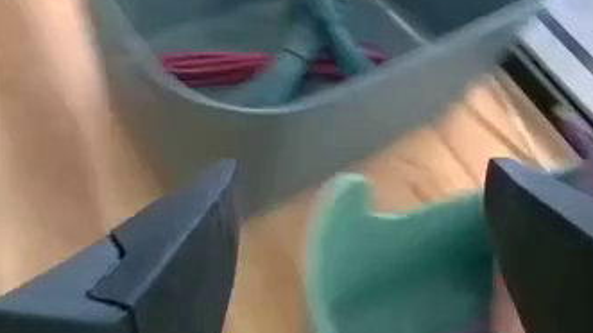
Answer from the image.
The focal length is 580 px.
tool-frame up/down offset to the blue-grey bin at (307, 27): down: 2 in
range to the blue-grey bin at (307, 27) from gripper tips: 12 in
